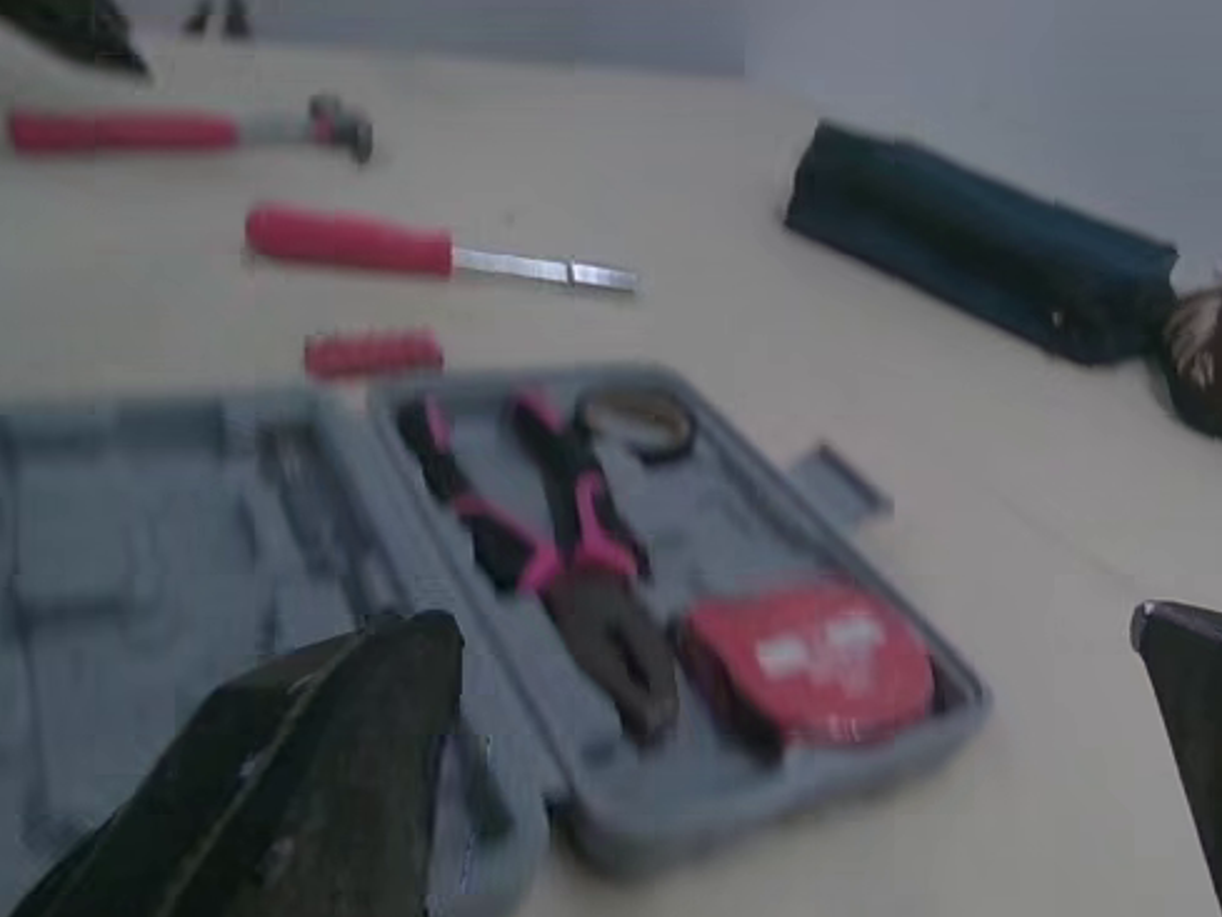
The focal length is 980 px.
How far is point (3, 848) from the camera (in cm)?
17.6
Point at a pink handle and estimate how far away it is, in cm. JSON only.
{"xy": [281, 233], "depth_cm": 40.7}
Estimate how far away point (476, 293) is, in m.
0.435
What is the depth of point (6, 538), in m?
0.238
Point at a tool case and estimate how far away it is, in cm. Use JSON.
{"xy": [138, 548], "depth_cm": 24.3}
